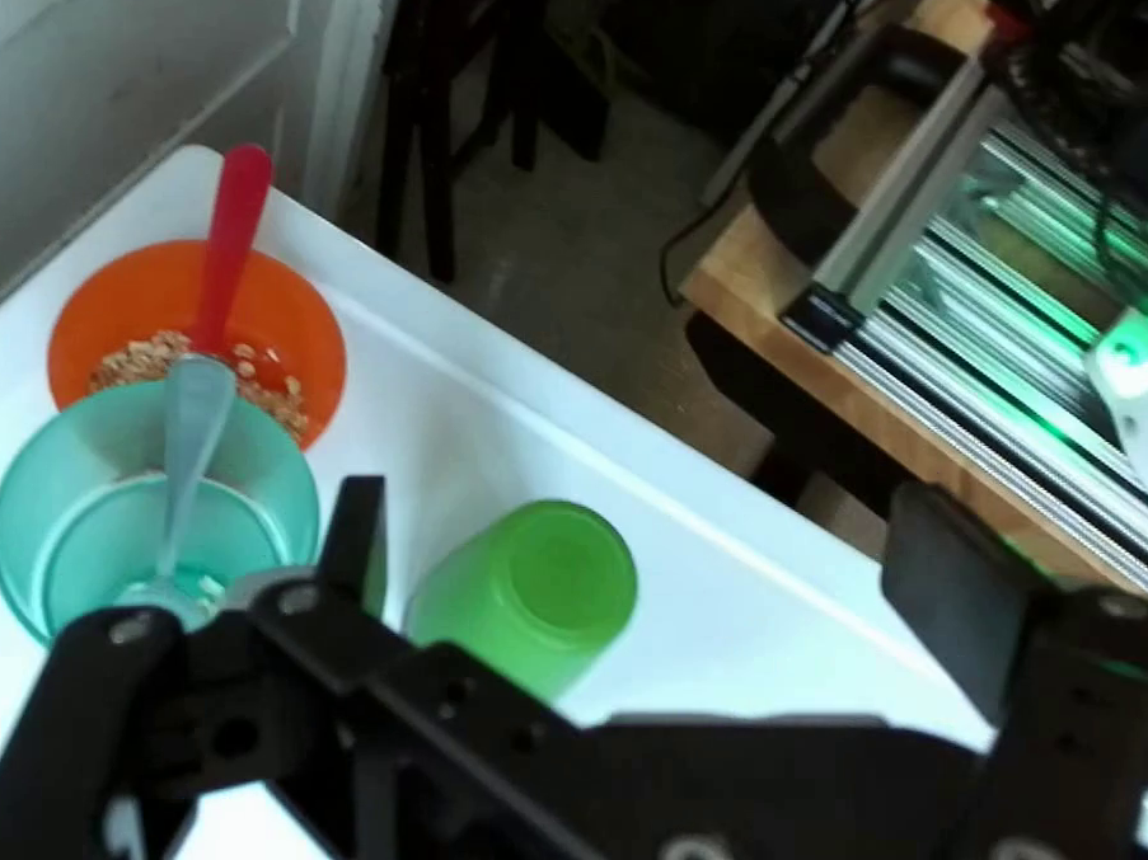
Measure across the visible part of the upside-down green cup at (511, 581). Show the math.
True span ~ 6.0 cm
Edges: (467, 540), (595, 659)
Span in pixels = sqrt((595 - 467)**2 + (659 - 540)**2) = 175 px
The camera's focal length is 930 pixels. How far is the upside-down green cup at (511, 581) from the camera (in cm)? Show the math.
Distance from the camera = focal length * true span / span in pixels = 930 * 6.0 / 175 = 31.9 cm
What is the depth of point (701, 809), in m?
0.07
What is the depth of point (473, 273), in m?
1.62
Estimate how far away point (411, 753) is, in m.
0.09
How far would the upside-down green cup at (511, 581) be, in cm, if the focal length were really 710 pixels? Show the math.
Distance from the camera = focal length * true span / span in pixels = 710 * 6.0 / 175 = 24.3 cm
